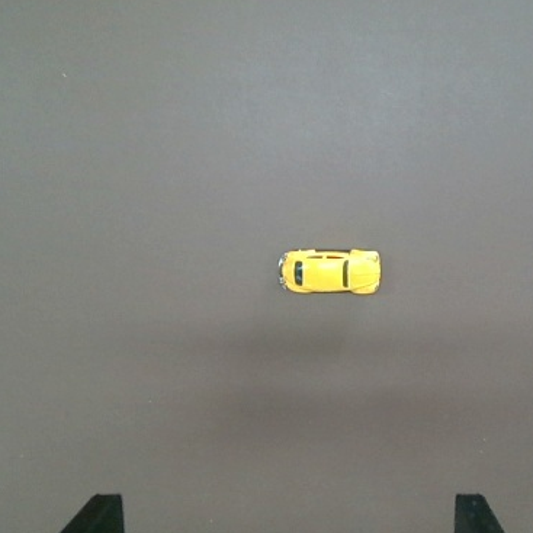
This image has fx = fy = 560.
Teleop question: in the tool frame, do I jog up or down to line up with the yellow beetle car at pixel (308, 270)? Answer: up
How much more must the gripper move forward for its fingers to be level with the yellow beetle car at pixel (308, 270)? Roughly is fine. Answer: 0.44 meters
